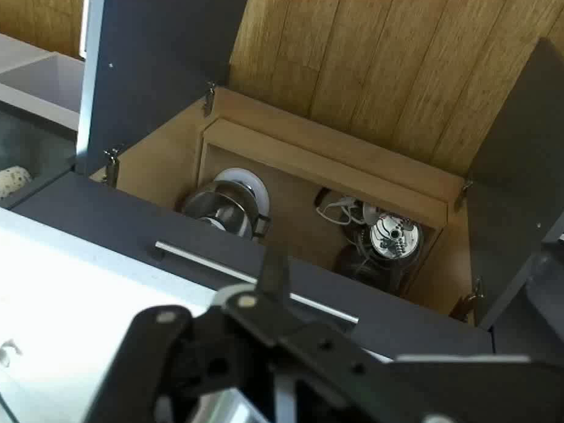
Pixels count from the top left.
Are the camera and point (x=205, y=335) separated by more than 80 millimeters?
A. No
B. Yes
B
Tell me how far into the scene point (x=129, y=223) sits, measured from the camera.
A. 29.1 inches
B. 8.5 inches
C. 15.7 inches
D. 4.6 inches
A
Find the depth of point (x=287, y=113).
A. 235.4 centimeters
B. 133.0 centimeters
B
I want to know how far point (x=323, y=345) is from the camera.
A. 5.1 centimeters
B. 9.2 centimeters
B
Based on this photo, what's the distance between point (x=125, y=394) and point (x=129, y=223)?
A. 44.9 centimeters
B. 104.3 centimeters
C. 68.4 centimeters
C
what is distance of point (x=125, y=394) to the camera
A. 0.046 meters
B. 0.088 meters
B
